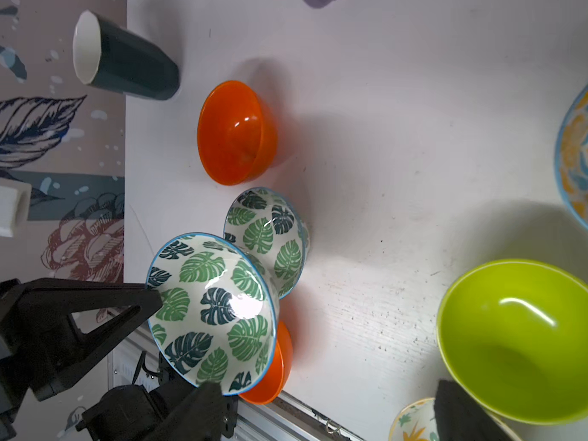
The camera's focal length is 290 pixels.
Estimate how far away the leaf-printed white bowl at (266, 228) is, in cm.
28.7
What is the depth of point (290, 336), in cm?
37.3
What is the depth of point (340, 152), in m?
0.32
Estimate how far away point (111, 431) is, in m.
0.35
